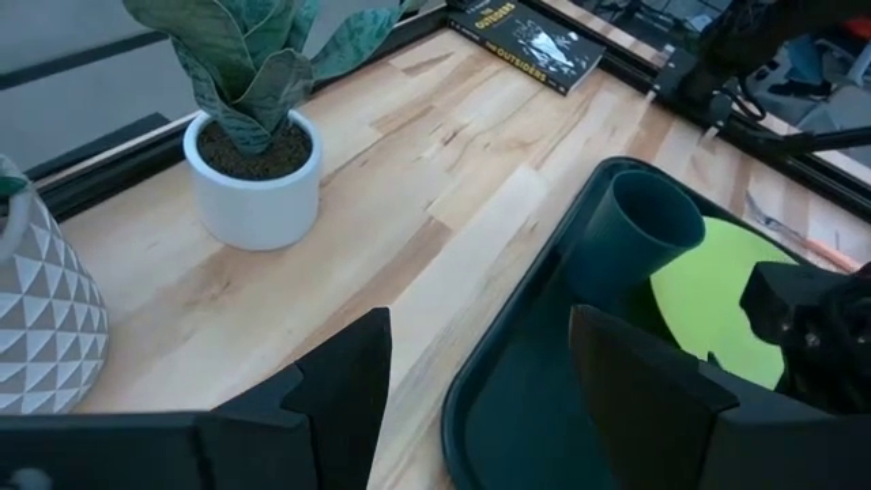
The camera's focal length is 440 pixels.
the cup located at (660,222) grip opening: 71 mm.
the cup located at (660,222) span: 116 mm.
